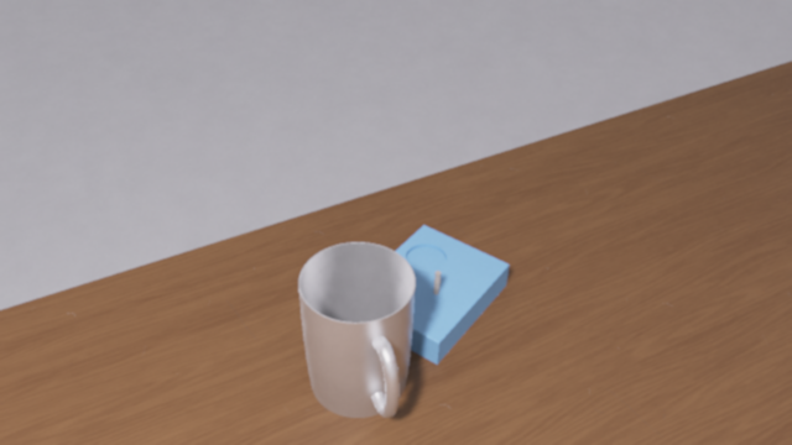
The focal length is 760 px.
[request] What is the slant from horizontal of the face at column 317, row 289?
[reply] About 89 degrees
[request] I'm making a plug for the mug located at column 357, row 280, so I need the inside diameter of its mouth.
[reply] About 81 mm
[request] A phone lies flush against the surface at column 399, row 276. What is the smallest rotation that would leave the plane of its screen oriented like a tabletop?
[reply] About 90 degrees
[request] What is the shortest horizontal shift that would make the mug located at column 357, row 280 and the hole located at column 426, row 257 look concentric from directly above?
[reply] About 130 mm
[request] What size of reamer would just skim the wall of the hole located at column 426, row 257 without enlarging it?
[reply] About 37 mm
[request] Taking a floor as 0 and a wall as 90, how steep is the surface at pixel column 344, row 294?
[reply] About 89 degrees
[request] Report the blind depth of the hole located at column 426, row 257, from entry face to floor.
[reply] About 4 mm
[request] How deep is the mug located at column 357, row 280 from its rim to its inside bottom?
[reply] About 107 mm
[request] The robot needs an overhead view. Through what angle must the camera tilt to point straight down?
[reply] About 50 degrees
